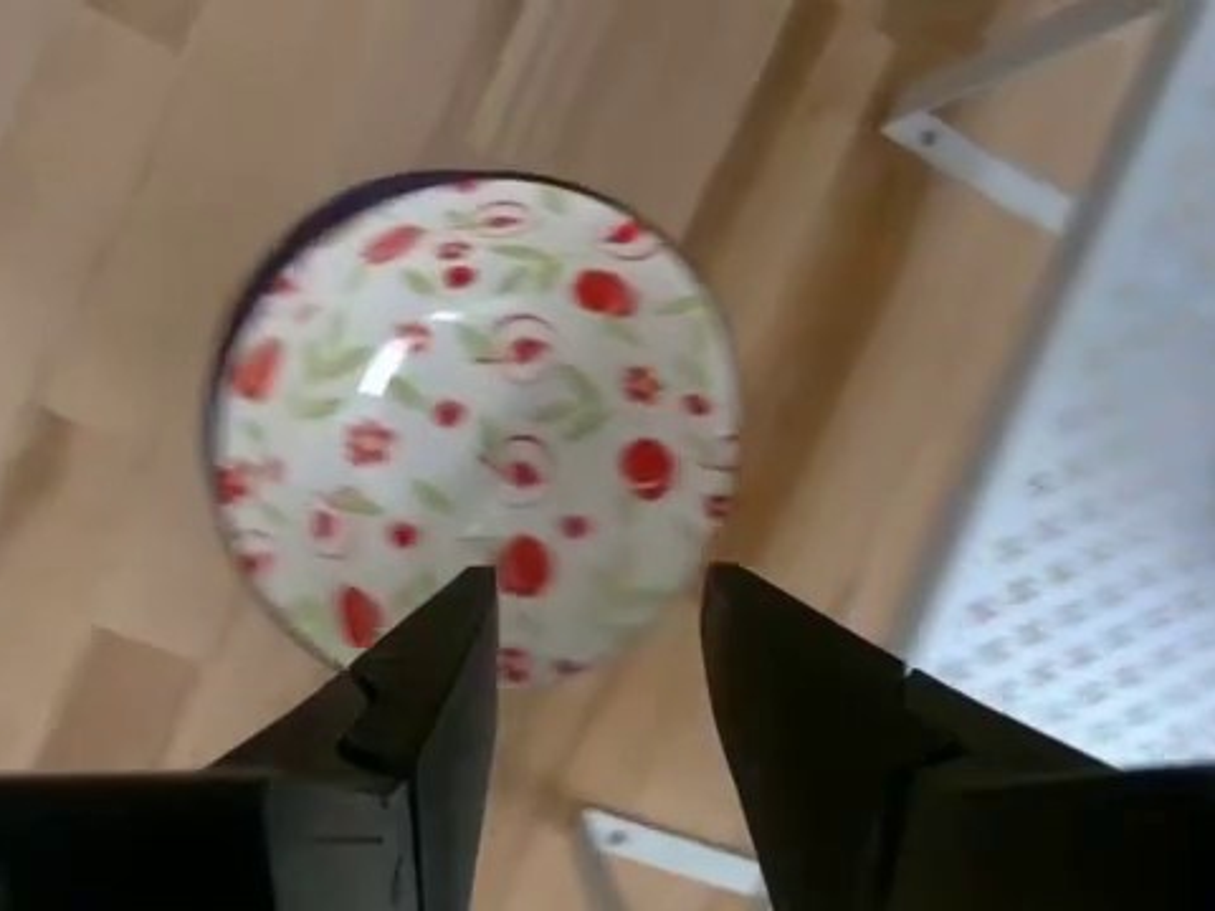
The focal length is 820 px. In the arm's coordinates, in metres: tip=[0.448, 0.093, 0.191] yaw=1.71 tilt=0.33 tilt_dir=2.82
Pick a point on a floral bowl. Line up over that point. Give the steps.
Floral bowl: at (474, 413)
Spot straight below the gripper: (499, 495)
Gap right in the image ≈ -0.007 m
Gap up in the image ≈ 0.023 m
Image right, in the arm's axes = (cos(yaw), sin(yaw)) = (cos(1.71), sin(1.71)) = (-0.139, 0.990)
Image up, in the arm's axes = (-sin(yaw), cos(yaw)) = (-0.990, -0.139)
Move = gap right × image right + gap up × image up = -0.007 × (-0.139, 0.990) + 0.023 × (-0.990, -0.139) = (-0.022, -0.010) m
Goal = tip + move = (0.448, 0.093) + (-0.022, -0.010) = (0.426, 0.083) m
Distance to move = √((-0.022)² + (-0.010)²) = 0.024 m
Lined up to begin with (within 0.02 m)? 0.024 ≥ 0.02, so no
